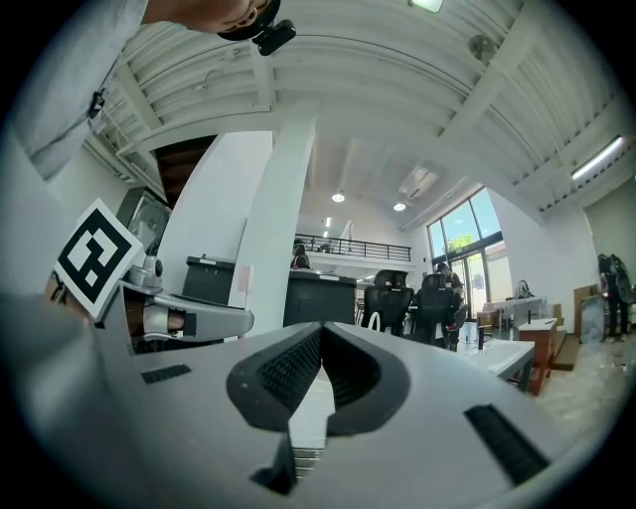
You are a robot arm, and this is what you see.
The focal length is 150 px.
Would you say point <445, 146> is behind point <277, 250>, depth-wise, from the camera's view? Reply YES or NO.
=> YES.
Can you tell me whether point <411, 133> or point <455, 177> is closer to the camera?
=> point <411, 133>
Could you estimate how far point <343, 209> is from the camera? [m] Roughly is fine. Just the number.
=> 6.96
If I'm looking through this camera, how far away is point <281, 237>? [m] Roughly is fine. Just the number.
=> 0.68
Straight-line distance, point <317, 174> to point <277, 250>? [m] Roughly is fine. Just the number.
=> 5.98
